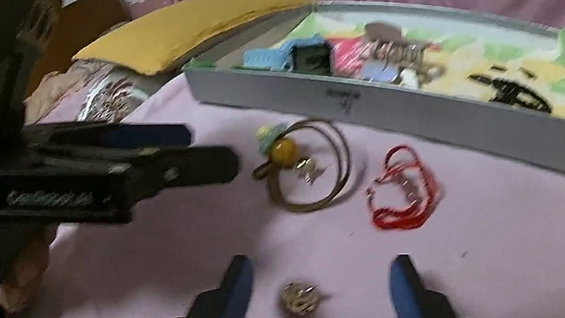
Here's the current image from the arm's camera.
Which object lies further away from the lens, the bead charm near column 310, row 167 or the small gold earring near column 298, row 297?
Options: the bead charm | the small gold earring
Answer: the bead charm
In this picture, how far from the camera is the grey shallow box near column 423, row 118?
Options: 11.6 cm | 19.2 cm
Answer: 19.2 cm
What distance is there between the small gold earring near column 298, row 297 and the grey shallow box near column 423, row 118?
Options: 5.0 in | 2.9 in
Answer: 5.0 in
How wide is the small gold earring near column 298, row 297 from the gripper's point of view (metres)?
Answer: 0.017 m.
